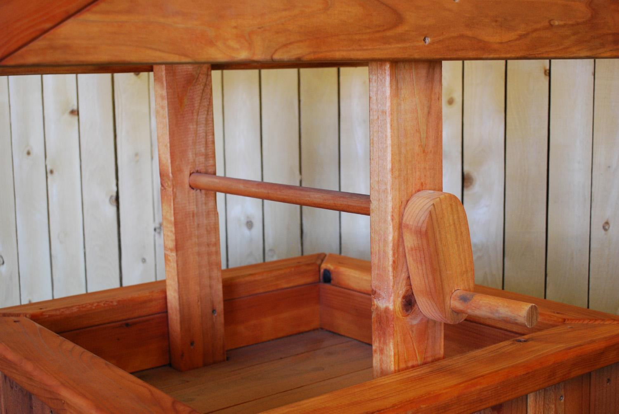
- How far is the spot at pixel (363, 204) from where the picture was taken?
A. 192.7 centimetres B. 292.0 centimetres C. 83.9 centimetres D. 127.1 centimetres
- D.
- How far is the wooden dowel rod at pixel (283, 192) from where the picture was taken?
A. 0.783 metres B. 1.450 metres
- B.
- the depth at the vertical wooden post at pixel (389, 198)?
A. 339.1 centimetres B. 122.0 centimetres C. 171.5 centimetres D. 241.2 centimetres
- B.
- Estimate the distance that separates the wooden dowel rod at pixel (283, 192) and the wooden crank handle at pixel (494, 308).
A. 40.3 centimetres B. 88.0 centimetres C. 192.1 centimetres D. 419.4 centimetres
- A.
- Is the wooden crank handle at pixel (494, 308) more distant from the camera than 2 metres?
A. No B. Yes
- A.
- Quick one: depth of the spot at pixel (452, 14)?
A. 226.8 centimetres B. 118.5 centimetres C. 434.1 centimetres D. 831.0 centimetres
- B.
